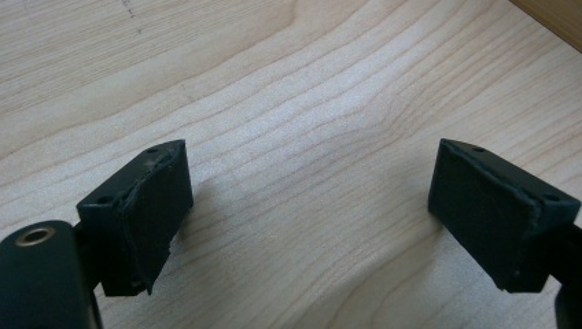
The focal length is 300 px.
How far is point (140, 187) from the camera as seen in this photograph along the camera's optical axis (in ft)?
0.213

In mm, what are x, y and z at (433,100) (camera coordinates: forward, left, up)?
(117, -57, 25)

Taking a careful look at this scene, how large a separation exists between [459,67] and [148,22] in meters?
0.137

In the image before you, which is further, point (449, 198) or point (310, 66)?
point (310, 66)

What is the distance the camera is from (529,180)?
0.066 metres

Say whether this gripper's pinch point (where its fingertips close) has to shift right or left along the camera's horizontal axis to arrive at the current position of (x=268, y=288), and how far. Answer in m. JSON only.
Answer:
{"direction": "left", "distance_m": 0.017}

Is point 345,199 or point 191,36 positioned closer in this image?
point 345,199

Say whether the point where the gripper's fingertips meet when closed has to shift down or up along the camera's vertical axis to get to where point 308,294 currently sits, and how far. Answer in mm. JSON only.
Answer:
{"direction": "down", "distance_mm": 32}

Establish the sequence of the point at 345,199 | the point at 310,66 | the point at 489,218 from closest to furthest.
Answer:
the point at 489,218, the point at 345,199, the point at 310,66

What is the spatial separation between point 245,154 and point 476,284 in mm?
84

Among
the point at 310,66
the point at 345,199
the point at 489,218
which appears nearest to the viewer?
the point at 489,218

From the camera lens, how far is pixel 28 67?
0.395ft

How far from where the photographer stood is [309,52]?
0.126 metres

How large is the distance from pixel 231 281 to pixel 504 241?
0.071 metres

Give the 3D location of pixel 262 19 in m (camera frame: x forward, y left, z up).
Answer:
(0.134, 0.012, 0.065)

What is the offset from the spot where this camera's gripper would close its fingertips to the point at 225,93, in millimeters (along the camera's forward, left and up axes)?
(4, 36, 34)

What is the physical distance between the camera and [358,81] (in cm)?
12.0

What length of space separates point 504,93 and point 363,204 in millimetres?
78

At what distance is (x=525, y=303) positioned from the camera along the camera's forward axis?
0.087 metres

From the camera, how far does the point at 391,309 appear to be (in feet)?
0.282

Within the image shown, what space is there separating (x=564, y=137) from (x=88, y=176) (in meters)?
0.173

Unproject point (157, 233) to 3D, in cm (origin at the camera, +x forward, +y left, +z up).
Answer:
(7.1, 3.2, -1.7)

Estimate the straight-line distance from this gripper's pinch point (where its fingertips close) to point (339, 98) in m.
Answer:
0.034

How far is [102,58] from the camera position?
0.123 m

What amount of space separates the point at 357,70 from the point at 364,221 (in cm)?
6.3

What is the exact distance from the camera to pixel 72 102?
114 millimetres
